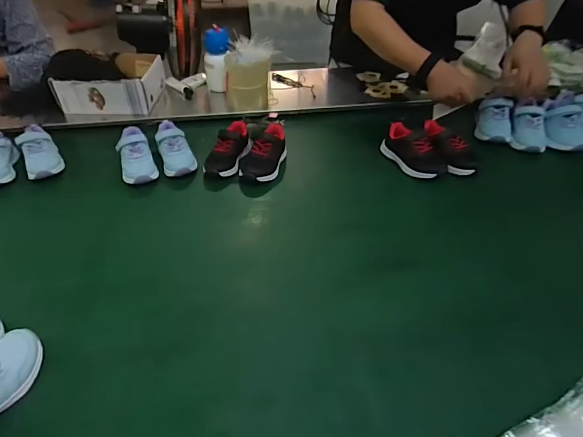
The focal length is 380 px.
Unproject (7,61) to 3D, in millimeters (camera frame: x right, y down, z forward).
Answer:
(-813, -449, 1018)

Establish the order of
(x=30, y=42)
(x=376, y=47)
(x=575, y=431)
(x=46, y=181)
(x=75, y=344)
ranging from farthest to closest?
(x=30, y=42) → (x=376, y=47) → (x=46, y=181) → (x=75, y=344) → (x=575, y=431)

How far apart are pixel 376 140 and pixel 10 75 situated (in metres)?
1.037

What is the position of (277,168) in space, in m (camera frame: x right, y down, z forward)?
(-0.030, -0.105, 0.795)

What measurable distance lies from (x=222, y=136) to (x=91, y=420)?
0.547 m

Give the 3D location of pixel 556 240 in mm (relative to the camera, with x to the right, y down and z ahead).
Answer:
(734, 58, 1144)

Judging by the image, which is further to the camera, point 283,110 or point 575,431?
point 283,110

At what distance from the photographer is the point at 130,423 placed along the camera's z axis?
426 mm

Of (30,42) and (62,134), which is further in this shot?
(30,42)

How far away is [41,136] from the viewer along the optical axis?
0.774 metres

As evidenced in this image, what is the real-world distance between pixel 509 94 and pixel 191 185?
2.440 ft

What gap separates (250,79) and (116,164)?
38.3 centimetres

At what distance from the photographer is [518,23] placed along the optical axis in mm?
942

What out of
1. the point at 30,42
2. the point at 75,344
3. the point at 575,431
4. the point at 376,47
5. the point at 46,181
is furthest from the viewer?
the point at 30,42

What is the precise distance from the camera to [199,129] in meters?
0.890

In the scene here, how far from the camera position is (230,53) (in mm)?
949

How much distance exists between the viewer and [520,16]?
952 millimetres

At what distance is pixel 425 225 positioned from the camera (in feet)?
2.040

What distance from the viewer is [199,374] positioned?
46.7 centimetres

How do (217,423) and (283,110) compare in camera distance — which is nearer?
(217,423)

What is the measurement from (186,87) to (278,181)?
1.529ft

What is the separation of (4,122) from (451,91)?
1.078 meters

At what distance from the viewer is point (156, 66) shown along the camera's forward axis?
948 millimetres
